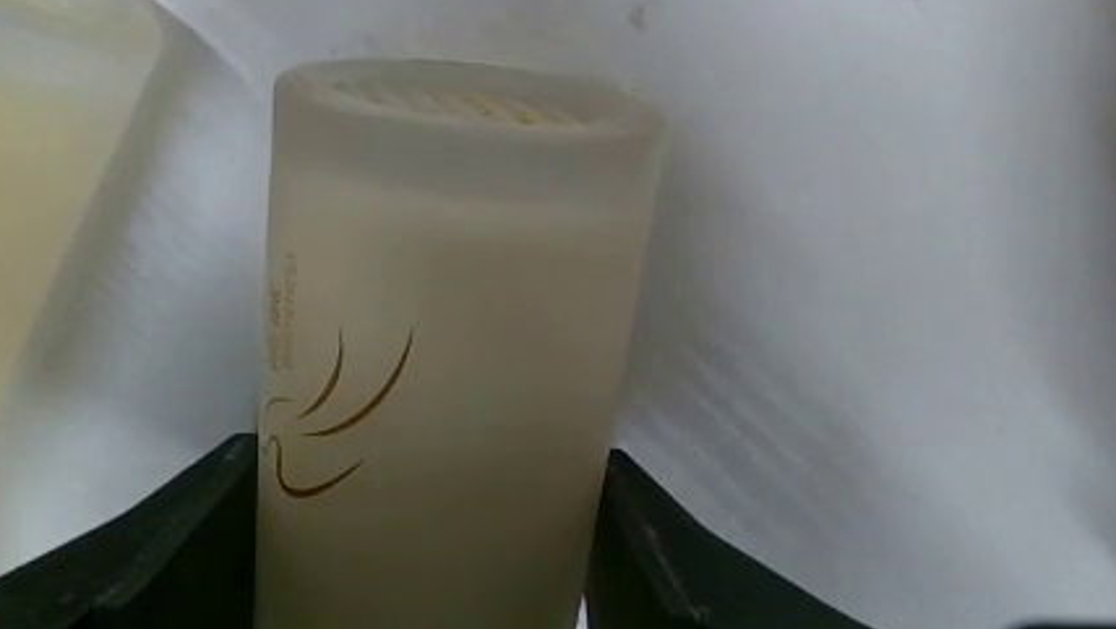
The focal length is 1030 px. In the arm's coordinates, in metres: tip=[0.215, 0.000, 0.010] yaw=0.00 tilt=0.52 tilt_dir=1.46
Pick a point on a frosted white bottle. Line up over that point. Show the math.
Frosted white bottle: pixel (444, 343)
Where the gripper would land: (422, 466)
Offset right in the picture ≈ 0.002 m
Offset up in the picture ≈ 0.031 m
Picture right, in the arm's axes = (cos(yaw), sin(yaw)) = (cos(0.00), sin(0.00)) = (1.000, 0.000)
Picture up, in the arm's axes = (-sin(yaw), cos(yaw)) = (0.000, 1.000)
Move = offset right × picture right + offset up × picture up = 0.002 × (1.000, 0.000) + 0.031 × (0.000, 1.000) = (0.002, 0.031) m
Goal = tip + move = (0.215, 0.000) + (0.002, 0.031) = (0.217, 0.031) m
Length of the move = √(0.002² + 0.031²) = 0.031 m
Already lined up (within 0.02 m)? 0.031 ≥ 0.02, so no
